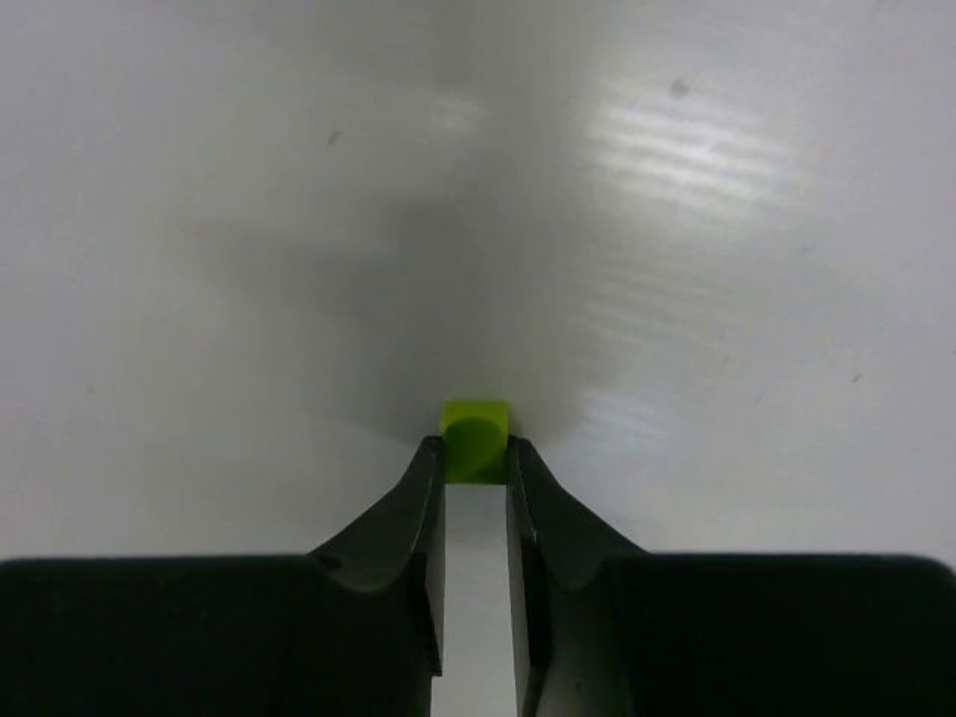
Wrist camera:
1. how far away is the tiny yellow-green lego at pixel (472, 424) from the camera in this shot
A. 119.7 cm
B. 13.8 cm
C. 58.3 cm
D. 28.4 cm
B
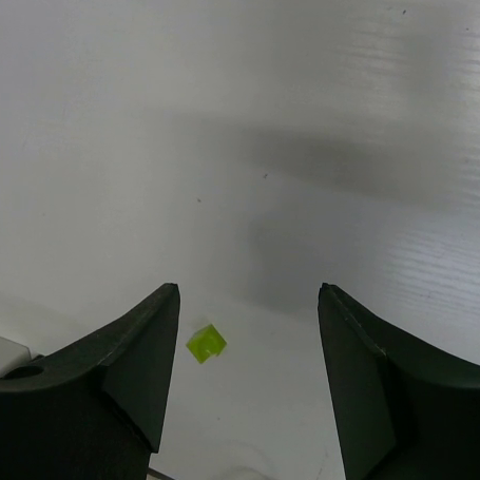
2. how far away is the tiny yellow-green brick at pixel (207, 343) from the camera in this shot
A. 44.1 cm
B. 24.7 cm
B
